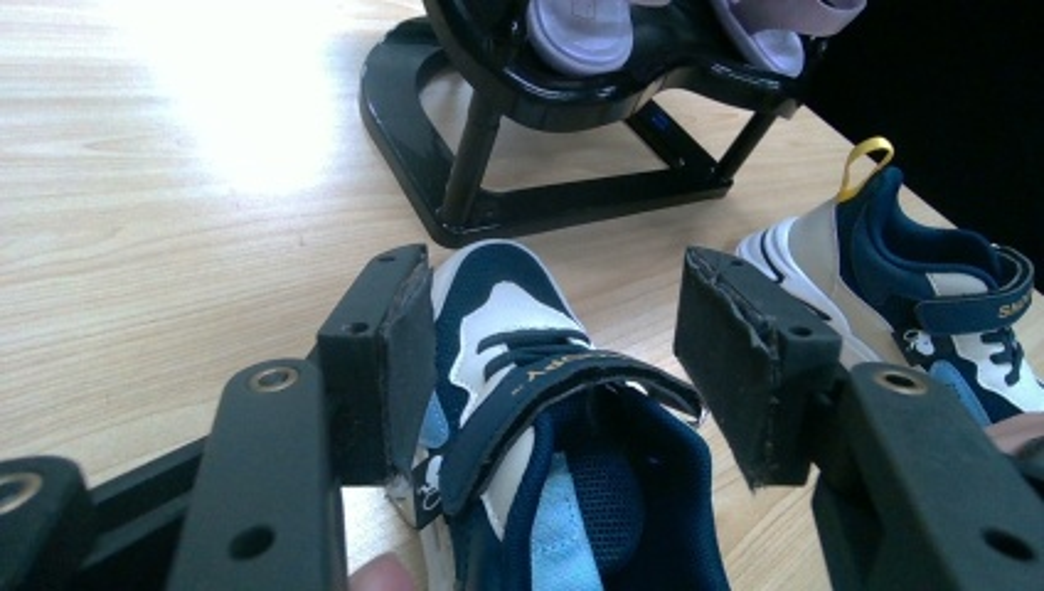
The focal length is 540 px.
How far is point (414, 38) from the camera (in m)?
0.410
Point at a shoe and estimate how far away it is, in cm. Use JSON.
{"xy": [914, 289], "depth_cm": 28.6}
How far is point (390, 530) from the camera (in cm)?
19.9
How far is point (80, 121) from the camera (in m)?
0.274
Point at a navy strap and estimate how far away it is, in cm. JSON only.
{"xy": [981, 313], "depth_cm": 27.5}
